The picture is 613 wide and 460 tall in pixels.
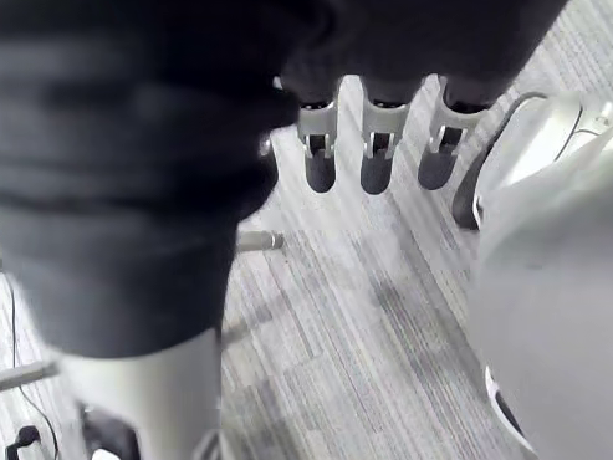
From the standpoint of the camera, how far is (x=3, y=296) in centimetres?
106.7

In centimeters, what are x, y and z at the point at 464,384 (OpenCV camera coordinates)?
(24.0, 23.6, 55.0)

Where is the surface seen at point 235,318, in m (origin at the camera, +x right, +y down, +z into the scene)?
(-0.139, 0.176, 0.727)

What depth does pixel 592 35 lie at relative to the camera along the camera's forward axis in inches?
19.91

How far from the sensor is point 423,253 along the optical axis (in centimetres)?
58.3

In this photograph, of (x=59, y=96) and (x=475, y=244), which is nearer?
(x=59, y=96)

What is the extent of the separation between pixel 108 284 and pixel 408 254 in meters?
0.567

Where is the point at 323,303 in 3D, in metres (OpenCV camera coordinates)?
(0.031, 0.131, 0.649)

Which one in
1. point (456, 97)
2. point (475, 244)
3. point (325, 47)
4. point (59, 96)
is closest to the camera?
point (59, 96)

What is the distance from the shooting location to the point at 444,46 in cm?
8.2

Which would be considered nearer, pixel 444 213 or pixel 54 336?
pixel 54 336

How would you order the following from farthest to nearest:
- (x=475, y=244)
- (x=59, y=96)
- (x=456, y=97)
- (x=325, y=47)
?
(x=475, y=244) > (x=456, y=97) > (x=325, y=47) > (x=59, y=96)

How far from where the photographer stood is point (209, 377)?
8.7 centimetres

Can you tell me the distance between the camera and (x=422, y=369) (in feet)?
1.891

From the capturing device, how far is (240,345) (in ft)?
2.366

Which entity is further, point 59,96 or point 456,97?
point 456,97

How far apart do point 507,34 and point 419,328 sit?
54.9 centimetres

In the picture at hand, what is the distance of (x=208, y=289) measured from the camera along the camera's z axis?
70mm

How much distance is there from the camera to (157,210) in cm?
5.7

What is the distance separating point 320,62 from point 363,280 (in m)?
0.559

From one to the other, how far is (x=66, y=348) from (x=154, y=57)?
0.170 feet
